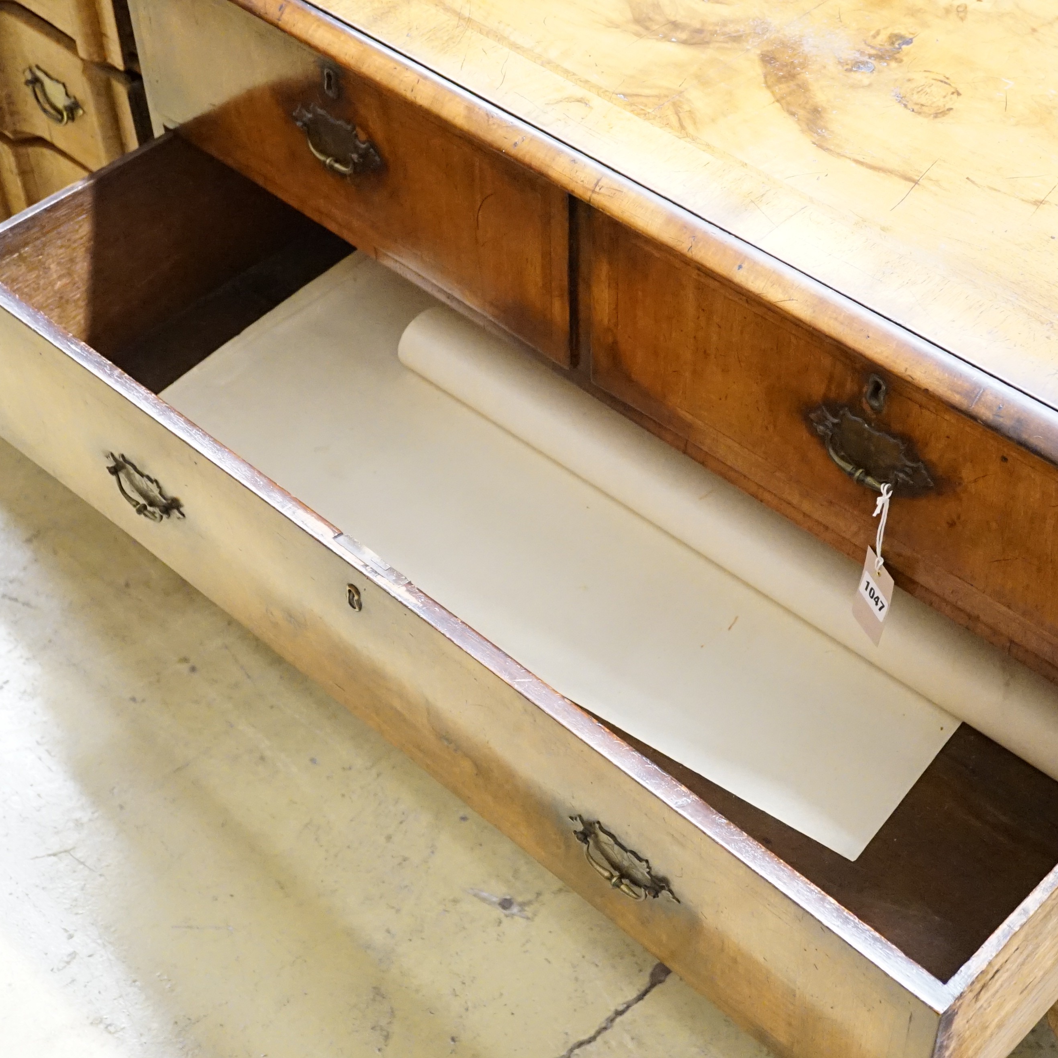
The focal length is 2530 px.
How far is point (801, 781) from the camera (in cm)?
183.8
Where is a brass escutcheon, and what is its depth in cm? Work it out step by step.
Position in the image: (871, 444)
Opposite edges: (821, 405), (921, 492)
Apparent size = √((921 − 821)² + (492 − 405)²) = 133 px
Physical size ≈ 8.8 cm
Distance from the camera = focal length × physical size ÷ apparent size = 2530 × 8.8 ÷ 133 = 167.4 cm
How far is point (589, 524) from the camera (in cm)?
202.3
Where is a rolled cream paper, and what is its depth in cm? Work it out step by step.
Position in the image: (556, 565)
Opposite edges: (226, 343), (899, 800)
Apparent size = √((899 − 226)² + (800 − 343)²) = 813 px
Physical size ≈ 64.0 cm
Distance from the camera = focal length × physical size ÷ apparent size = 2530 × 64.0 ÷ 813 = 199.2 cm
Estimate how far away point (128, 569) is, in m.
2.35
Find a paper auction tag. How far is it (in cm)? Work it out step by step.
Position in the image: (875, 576)
Opposite edges: (871, 641), (885, 484)
Apparent size = √((885 − 871)² + (641 − 484)²) = 158 px
Physical size ≈ 10.8 cm
Distance from the camera = focal length × physical size ÷ apparent size = 2530 × 10.8 ÷ 158 = 172.9 cm
